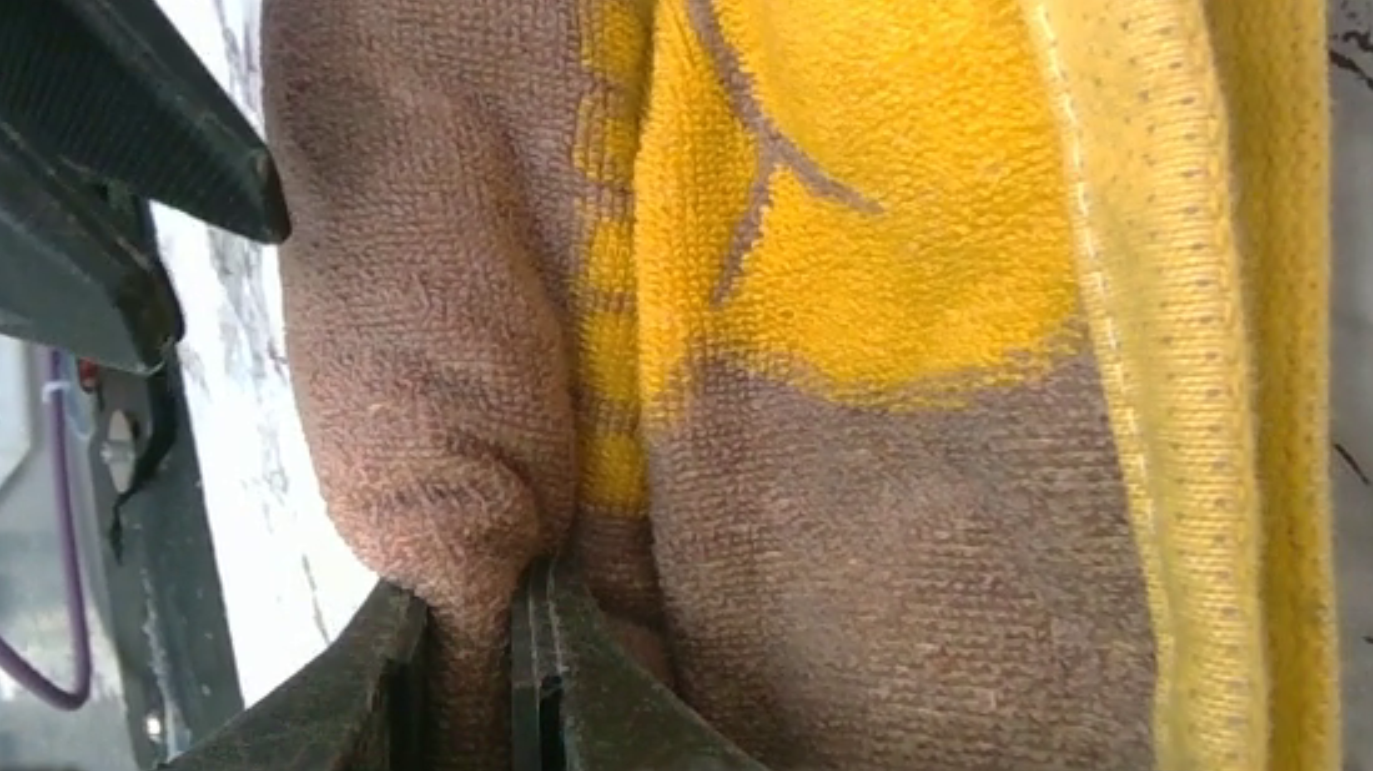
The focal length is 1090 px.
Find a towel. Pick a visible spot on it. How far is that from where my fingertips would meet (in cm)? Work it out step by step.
Where the fingertips would meet: at (487, 572), depth ~ 14.9 cm
Towel: at (805, 268), depth ~ 12.3 cm
Forward = object depth - fingertip depth = 12.3 - 14.9 = -2.6 cm
Right of the fingertips ~ 3.7 cm
Down from the fingertips ~ -3.8 cm
Distance = sqrt(forward**2 + right**2 + down**2) = sqrt((-2.6)**2 + 3.7**2 + (-3.8)**2) = 5.9 cm
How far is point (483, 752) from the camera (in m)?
0.115
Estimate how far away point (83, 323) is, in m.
0.110
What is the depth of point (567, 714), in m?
0.089
